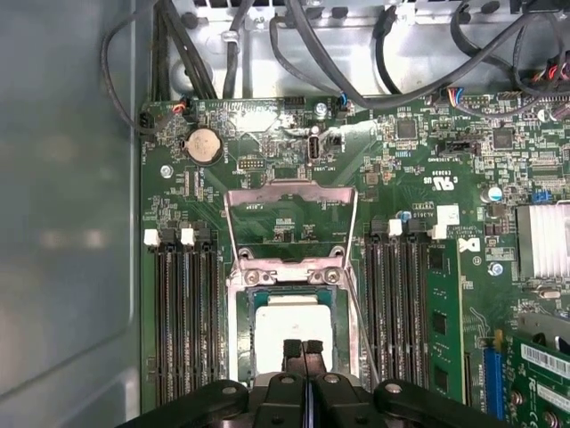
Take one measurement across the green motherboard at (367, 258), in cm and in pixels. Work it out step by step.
Actual span ≈ 22.6 cm
Edge pixels: (142, 258), (532, 258)
Span in pixels = 532 - 142 = 390 px
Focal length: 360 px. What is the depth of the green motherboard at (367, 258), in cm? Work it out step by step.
Depth = focal length * actual span / span in pixels = 360 * 22.6 / 390 = 20.9 cm
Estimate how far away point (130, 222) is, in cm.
20.5
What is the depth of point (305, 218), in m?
0.211
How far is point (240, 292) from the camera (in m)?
0.207
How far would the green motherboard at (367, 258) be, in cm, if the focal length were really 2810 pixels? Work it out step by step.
Depth = focal length * actual span / span in pixels = 2810 * 22.6 / 390 = 162.8 cm
